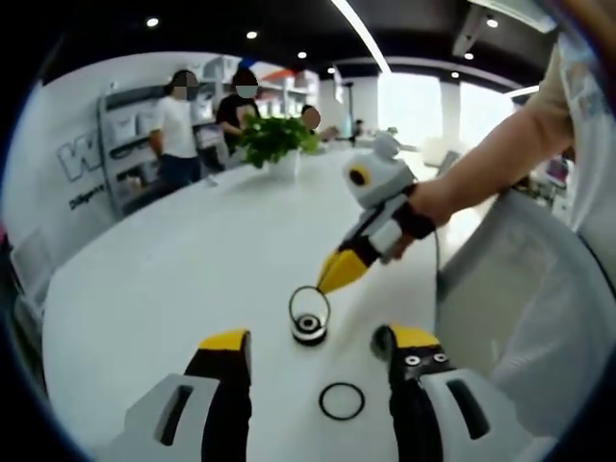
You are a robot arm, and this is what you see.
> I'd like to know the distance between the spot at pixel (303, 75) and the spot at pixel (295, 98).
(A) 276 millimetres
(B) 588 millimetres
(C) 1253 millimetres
B
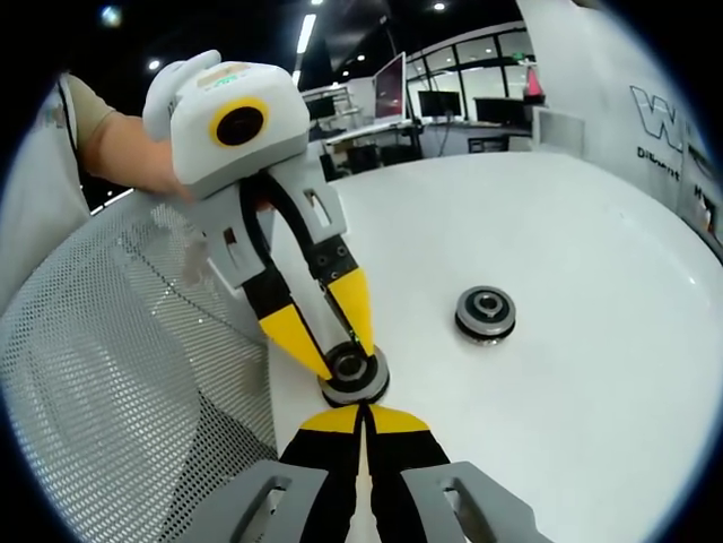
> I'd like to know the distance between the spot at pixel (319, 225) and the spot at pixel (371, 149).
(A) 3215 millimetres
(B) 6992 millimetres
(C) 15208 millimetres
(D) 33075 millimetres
A
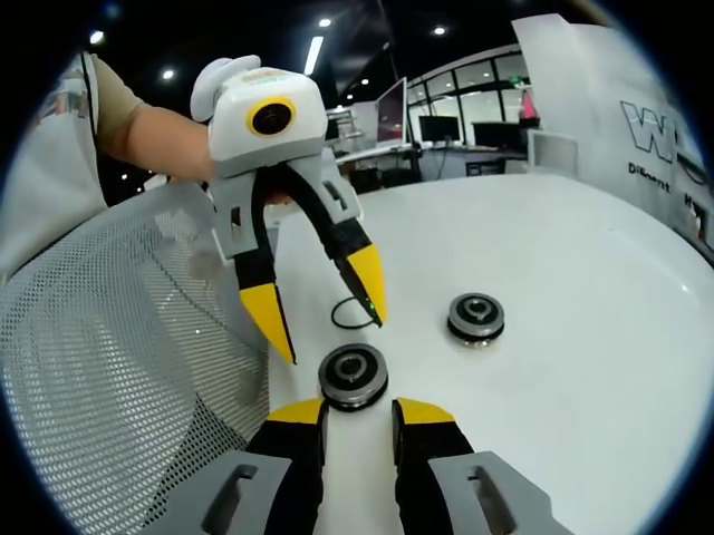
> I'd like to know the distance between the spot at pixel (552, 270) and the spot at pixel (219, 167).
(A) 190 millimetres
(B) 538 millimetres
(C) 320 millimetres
C
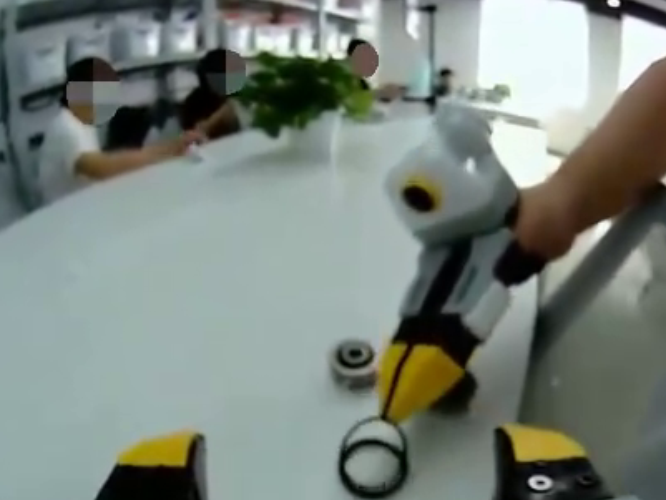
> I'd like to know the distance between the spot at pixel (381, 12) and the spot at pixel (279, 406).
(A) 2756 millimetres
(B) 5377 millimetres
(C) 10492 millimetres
B
